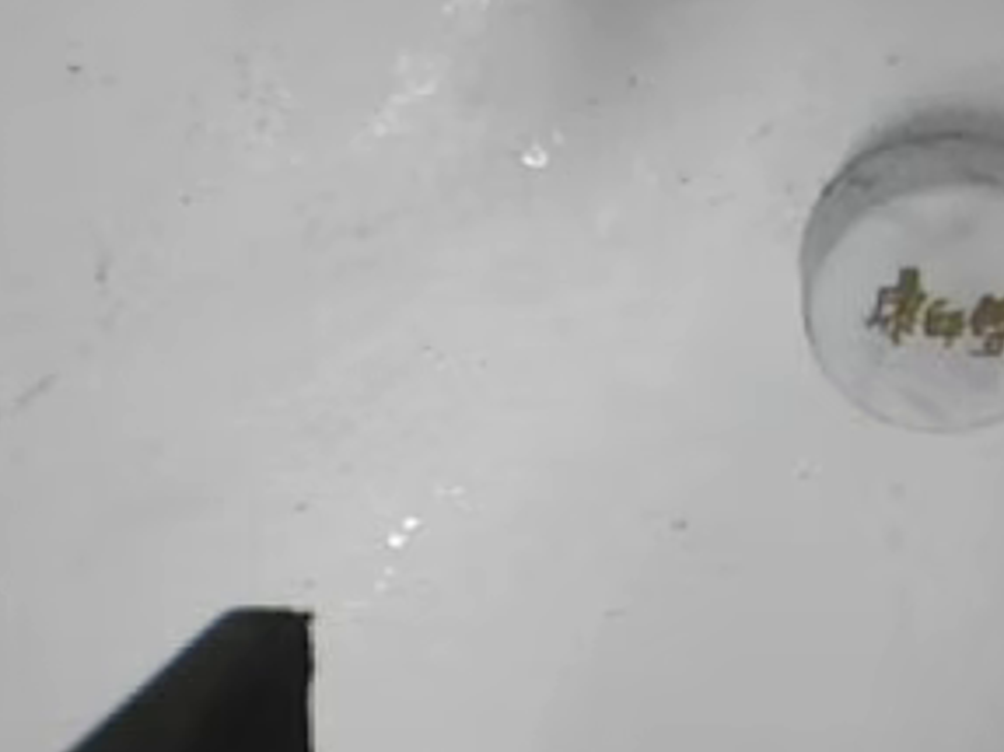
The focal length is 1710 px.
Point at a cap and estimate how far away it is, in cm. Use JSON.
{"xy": [946, 278], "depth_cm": 16.9}
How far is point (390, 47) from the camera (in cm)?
17.9
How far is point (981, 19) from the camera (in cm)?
17.0
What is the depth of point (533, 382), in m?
0.196
